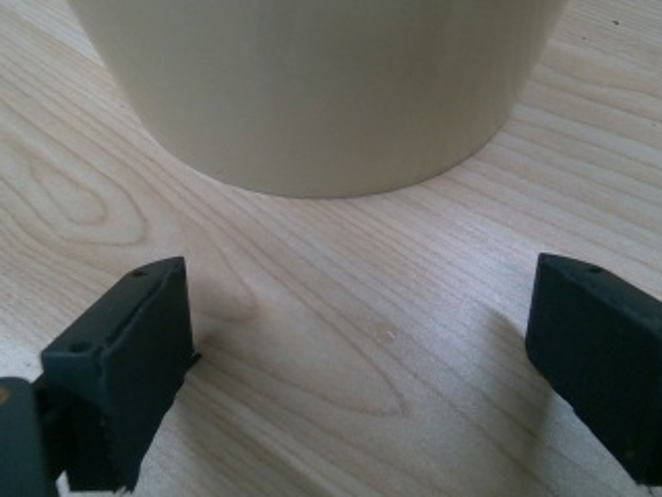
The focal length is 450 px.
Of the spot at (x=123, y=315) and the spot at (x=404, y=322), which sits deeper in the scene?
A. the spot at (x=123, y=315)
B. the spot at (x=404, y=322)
B
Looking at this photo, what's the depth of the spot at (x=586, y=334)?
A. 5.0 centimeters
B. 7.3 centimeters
B
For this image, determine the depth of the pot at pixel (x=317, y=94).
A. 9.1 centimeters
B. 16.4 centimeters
A
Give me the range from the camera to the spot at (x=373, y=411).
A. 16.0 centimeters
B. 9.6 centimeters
B
